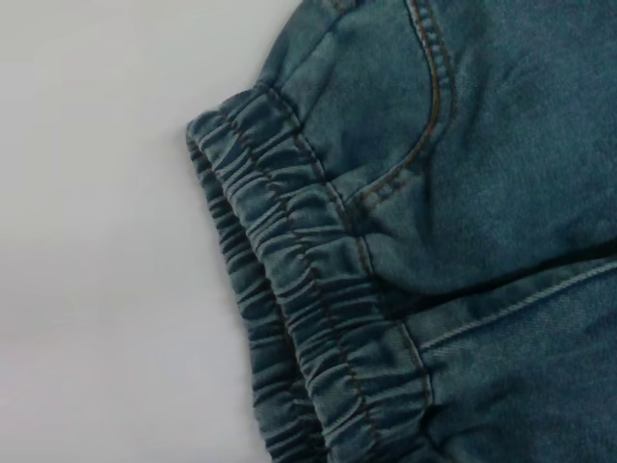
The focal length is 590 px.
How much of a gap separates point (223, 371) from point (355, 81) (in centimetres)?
14.0

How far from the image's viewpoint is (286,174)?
0.255 metres

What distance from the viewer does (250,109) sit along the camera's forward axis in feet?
0.864

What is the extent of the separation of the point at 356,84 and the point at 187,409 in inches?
6.26

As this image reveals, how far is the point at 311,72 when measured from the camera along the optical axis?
26.4 cm

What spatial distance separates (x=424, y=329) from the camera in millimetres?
228

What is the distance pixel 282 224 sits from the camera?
0.813 feet

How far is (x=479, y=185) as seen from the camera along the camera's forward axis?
0.250 metres

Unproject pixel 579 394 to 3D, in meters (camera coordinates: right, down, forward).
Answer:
(0.109, 0.062, 0.232)

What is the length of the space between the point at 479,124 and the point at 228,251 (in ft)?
0.403

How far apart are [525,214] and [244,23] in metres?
0.157

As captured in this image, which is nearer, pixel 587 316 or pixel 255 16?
pixel 587 316

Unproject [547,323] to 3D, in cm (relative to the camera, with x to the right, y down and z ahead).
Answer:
(9.4, 3.4, 22.8)

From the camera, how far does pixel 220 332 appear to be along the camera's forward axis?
0.256m

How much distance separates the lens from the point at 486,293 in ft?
0.762
